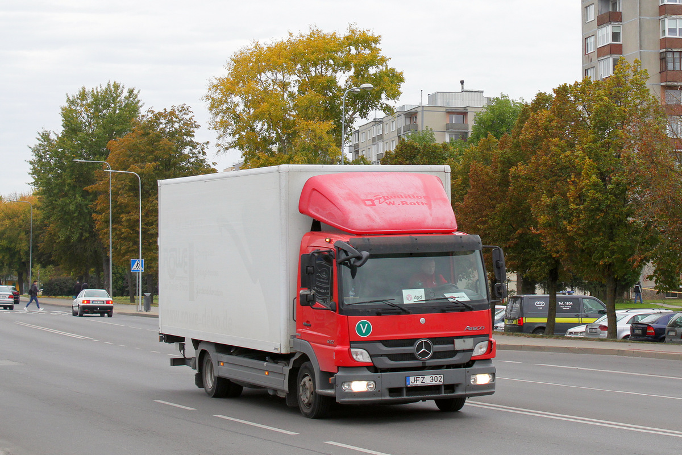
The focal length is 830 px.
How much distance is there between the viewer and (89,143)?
71.7m

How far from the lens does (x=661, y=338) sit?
25203mm

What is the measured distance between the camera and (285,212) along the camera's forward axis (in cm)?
1078

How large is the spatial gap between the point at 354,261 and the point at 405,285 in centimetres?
72

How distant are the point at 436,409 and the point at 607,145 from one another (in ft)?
52.5

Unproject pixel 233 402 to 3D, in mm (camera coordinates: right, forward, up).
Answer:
(-1636, 12680, -2669)

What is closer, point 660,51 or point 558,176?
point 558,176

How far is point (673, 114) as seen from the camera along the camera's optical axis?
2705cm

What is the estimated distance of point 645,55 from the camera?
64375mm

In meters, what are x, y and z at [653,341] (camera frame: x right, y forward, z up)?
(9.50, 25.22, -3.46)

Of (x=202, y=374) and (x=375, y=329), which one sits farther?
(x=202, y=374)

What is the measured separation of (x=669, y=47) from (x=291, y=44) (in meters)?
32.0

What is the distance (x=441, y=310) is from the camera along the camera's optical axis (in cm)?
997

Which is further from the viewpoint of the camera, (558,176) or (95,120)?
(95,120)

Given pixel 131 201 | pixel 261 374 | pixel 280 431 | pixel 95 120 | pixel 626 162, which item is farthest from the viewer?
pixel 95 120

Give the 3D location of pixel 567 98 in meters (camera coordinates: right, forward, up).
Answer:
(7.30, 26.77, 4.15)

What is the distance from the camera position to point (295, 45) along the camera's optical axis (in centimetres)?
4775

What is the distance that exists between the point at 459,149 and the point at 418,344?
61080mm

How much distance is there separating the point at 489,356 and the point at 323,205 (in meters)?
2.80

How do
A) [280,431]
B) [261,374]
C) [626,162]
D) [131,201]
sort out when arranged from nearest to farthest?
[280,431]
[261,374]
[626,162]
[131,201]

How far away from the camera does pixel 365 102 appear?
49.4 m

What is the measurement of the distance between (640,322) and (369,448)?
19655 mm

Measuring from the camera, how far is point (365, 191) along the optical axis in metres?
10.5
